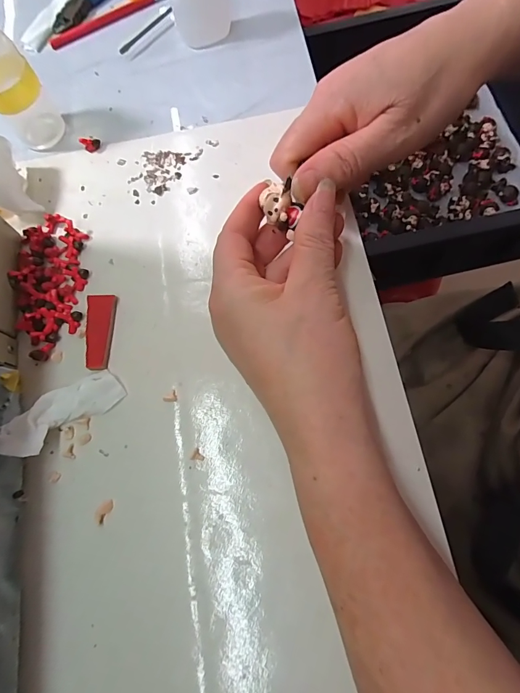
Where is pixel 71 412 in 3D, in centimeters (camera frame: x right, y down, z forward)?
(-11.3, 4.0, 22.5)

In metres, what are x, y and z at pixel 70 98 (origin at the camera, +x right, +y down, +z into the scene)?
(-0.155, -0.203, 0.311)

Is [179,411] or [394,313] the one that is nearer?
[179,411]

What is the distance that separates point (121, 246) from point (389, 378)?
200 mm

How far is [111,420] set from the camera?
0.227 metres

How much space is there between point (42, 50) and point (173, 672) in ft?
1.529

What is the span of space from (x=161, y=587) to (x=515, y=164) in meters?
0.737

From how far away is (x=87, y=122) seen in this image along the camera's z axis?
30.2cm

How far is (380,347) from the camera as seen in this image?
9.10 inches

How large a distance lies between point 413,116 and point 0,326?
264mm

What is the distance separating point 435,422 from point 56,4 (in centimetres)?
49.5

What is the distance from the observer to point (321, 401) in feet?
0.508

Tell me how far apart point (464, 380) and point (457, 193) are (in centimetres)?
39.6

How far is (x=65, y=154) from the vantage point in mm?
294

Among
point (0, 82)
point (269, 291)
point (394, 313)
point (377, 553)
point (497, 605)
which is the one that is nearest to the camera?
point (377, 553)

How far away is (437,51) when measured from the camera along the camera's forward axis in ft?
0.601

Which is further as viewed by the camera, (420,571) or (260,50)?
(260,50)

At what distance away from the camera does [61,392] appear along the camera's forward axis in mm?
229

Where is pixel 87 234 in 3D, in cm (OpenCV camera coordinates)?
(-12.3, -8.0, 27.0)

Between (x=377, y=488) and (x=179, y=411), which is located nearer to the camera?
(x=377, y=488)

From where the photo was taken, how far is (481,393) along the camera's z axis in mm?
323

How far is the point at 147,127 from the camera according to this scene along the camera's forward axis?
297 millimetres

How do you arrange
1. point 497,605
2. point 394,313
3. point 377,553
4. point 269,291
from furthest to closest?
point 394,313, point 497,605, point 269,291, point 377,553
